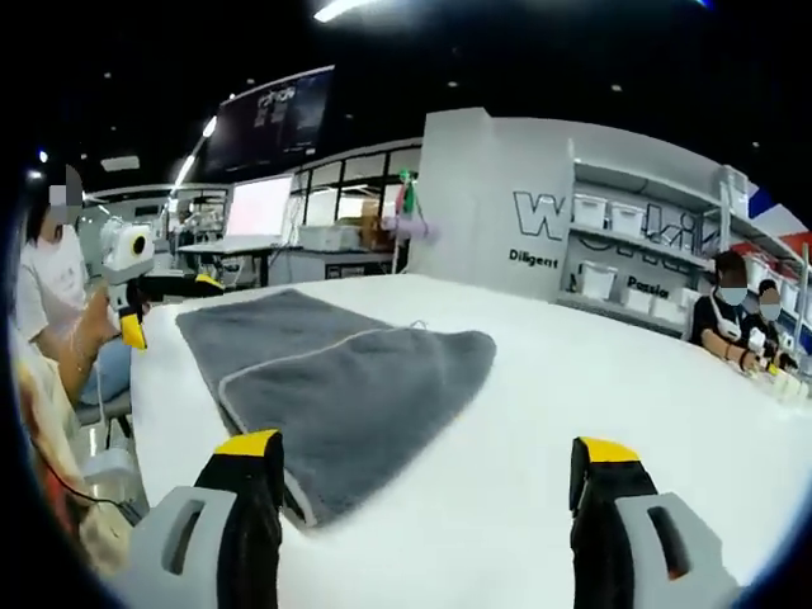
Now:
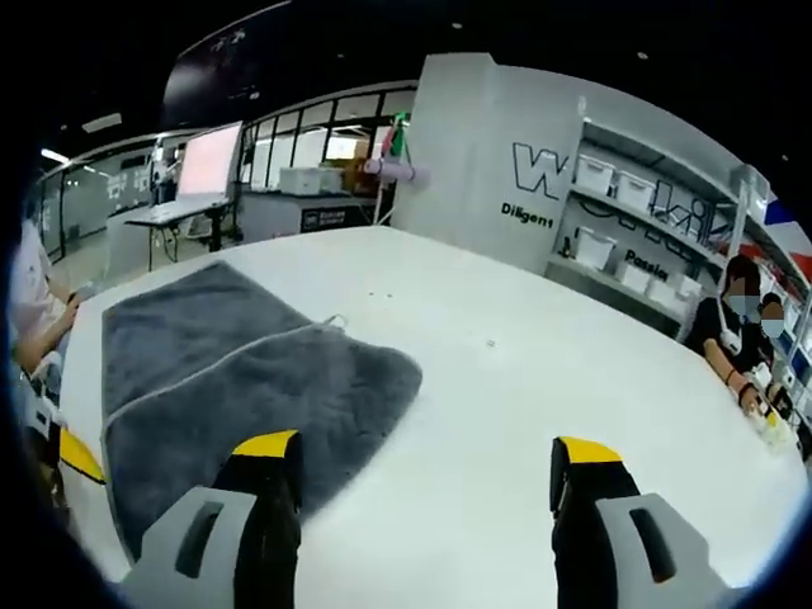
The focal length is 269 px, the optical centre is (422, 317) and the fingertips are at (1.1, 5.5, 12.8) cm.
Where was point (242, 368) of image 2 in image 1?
[344, 352]
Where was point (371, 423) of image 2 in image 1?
[454, 393]
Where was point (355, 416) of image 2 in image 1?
[444, 386]
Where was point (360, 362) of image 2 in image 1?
[447, 348]
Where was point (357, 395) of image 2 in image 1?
[446, 370]
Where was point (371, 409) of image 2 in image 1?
[457, 379]
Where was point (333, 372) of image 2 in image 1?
[425, 355]
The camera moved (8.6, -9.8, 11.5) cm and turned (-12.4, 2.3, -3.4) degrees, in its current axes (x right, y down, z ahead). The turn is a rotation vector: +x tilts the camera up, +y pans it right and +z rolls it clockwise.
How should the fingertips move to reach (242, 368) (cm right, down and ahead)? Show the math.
Same point in image 1: (344, 352)
Lens distortion: too large to triangulate
Depth ≈ 23.3 cm
Right of the camera ≈ -18.8 cm
Down from the camera ≈ 5.3 cm
From the fingertips = (right, down, depth) - fingertips = (-18.8, 5.3, 23.3) - (1.1, 5.5, 12.8) = (-19.9, -0.2, 10.5) cm
Would closing now pinch that exact spot? no
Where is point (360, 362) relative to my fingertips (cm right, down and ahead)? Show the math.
Same point in image 1: (447, 348)
Lens distortion: small
Without the rotation = (447, 348) rotated by (12.4, -2.3, 3.4) degrees = (436, 291)
Shift in x = 436 - 360 = 76 px
Pixels from centre = 436 - 422 = 14 px
Depth = (focal length × move right - pixels from centre × move ahead) / shift = (269 × 8.6 - 14 × 11.5) / 76 = (2313.4 - 161) / 76 = 2152.4 / 76 = 28.3 cm
Right of the camera = (x - centre x) × depth / focal length = (360 - 422) × 28.3 / 269 = -6.5 cm
Down from the camera = (y - centre y) × depth / focal length = (362 - 317) × 28.3 / 269 = 4.7 cm
From the fingertips = (right, down, depth) - fingertips = (-6.5, 4.7, 28.3) - (1.1, 5.5, 12.8) = (-7.6, -0.8, 15.5) cm
Would closing now pinch that exact spot? no
